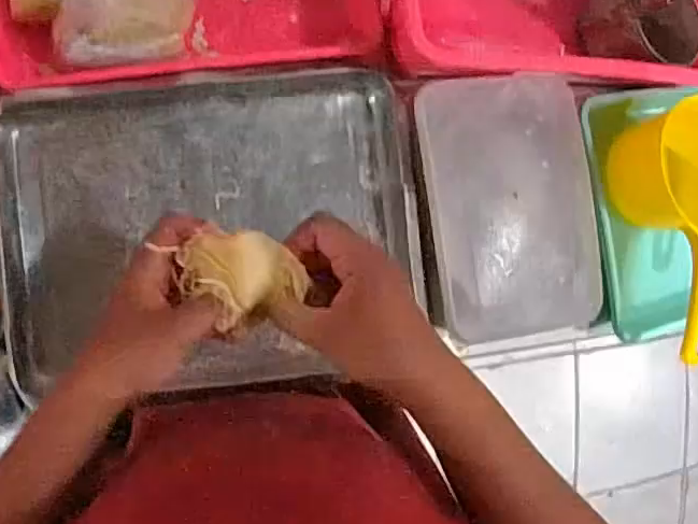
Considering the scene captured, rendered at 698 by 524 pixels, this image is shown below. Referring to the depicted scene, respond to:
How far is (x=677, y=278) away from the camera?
723mm

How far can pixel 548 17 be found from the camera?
67.8cm

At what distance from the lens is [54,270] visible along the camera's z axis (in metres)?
0.57

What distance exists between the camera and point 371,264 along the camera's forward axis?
0.44m

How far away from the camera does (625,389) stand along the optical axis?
1.66 meters

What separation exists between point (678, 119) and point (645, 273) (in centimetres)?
18.0

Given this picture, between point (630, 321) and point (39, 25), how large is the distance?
0.66m

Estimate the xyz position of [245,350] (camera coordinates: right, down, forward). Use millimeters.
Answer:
(-95, 82, 605)

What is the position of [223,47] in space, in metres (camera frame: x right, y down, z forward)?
(-0.115, -0.207, 0.605)

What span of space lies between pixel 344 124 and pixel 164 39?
18.8 cm

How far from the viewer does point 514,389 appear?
155.8 cm

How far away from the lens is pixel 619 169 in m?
0.67

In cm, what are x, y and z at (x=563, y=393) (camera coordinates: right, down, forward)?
(55.6, 32.3, 161.2)

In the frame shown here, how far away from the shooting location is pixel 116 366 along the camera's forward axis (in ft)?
1.35

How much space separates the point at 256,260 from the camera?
436 mm
